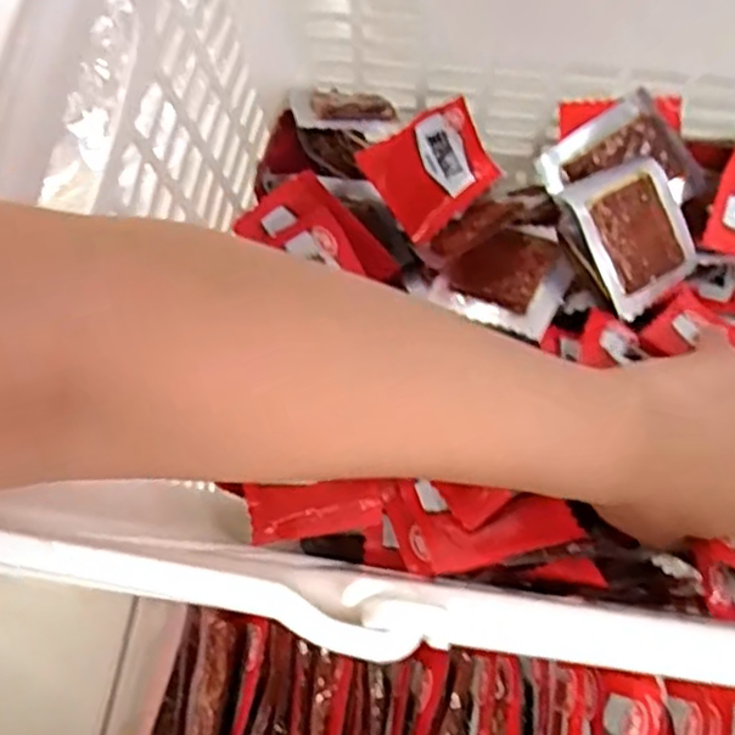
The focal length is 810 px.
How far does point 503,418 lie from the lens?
25.0 cm

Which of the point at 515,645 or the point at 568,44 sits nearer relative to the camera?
the point at 515,645

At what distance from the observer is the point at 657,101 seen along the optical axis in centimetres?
41.4

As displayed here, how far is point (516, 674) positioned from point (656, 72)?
0.951ft

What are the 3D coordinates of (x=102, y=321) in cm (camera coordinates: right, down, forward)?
(-5.4, -0.9, 16.6)

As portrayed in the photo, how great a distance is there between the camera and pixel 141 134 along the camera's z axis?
1.067 ft

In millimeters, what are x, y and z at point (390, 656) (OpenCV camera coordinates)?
(5, 67, 189)

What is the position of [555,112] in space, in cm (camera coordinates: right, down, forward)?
(9.9, -13.5, 43.1)

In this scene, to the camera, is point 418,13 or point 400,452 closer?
point 400,452

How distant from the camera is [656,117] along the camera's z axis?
1.354 feet

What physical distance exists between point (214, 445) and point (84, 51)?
6.09 inches

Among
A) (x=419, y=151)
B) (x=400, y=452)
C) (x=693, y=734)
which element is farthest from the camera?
(x=419, y=151)

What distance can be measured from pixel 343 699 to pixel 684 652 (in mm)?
155

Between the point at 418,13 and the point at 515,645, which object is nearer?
the point at 515,645

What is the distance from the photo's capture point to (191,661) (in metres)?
0.308

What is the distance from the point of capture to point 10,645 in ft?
1.359

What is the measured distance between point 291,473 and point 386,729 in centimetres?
14.0

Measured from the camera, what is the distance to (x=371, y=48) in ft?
1.341

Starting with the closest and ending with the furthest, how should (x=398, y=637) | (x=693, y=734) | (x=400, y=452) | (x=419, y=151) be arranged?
(x=398, y=637)
(x=400, y=452)
(x=693, y=734)
(x=419, y=151)

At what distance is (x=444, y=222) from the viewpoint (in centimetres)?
43.3

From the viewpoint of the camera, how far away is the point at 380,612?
0.191 meters

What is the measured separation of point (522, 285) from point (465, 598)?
21.6 cm

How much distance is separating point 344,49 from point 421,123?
6.5 centimetres
